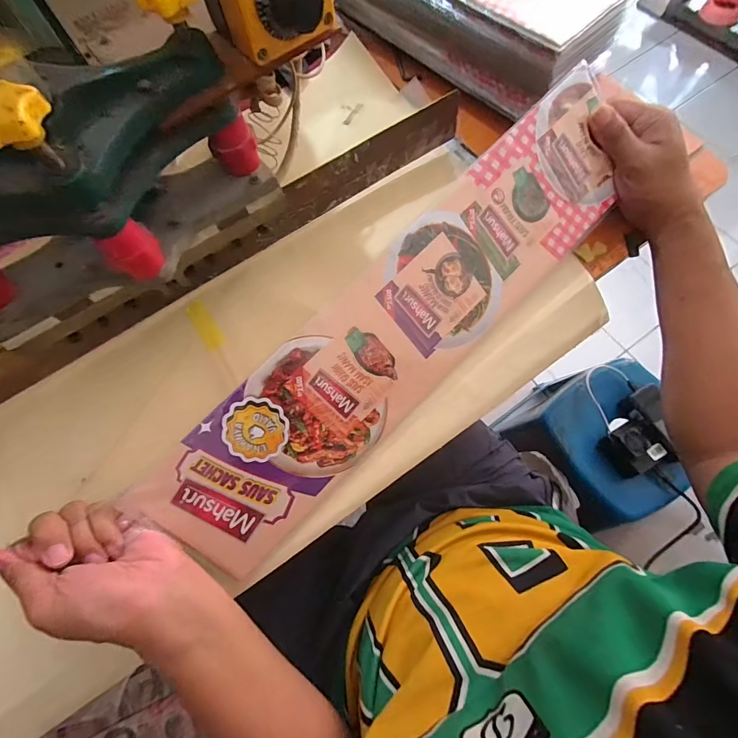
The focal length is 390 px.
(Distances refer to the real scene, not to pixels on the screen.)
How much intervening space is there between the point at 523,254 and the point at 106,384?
0.438m

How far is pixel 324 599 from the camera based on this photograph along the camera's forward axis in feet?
1.571

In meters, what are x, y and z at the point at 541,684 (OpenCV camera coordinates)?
(0.101, 0.186, 0.227)

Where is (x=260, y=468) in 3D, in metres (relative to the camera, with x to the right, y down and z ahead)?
(-0.092, 0.085, 0.328)

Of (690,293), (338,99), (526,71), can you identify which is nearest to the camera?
(690,293)

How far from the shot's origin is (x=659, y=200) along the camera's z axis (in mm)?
381

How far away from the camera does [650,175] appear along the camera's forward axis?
37.7cm

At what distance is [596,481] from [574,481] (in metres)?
0.037

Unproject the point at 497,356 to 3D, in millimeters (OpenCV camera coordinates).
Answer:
(130, -12, 389)

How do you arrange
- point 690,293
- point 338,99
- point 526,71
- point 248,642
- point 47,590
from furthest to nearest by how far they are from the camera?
point 338,99, point 526,71, point 690,293, point 248,642, point 47,590

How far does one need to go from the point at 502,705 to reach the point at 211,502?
0.816ft

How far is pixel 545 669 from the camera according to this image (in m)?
0.232

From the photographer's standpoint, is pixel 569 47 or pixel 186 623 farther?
pixel 569 47

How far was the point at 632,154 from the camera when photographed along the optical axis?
1.241ft

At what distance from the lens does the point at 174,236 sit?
1.053 feet

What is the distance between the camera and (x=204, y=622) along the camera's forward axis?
28.9cm

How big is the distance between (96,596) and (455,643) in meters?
0.254

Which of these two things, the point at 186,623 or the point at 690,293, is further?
the point at 690,293

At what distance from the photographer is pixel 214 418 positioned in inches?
12.11

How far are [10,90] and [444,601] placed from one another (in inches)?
16.81

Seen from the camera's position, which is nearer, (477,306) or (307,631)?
(477,306)

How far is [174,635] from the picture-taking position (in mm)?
275

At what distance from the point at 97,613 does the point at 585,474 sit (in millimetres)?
704
